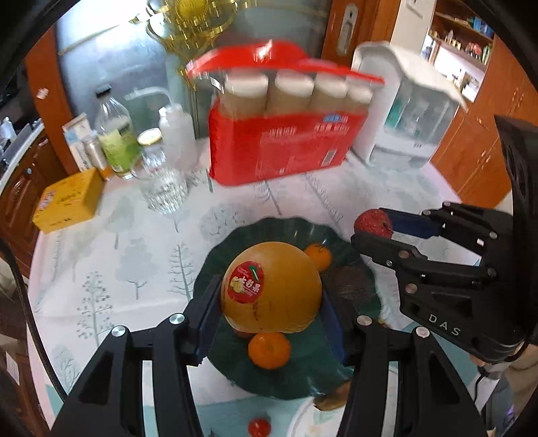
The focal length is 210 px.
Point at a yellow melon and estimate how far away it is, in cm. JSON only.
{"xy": [271, 292], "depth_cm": 8.5}
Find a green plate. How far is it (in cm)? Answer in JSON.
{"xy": [269, 380], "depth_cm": 18.6}
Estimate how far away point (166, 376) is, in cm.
4.4
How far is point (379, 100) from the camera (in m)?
0.305
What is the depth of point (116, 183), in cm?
34.2
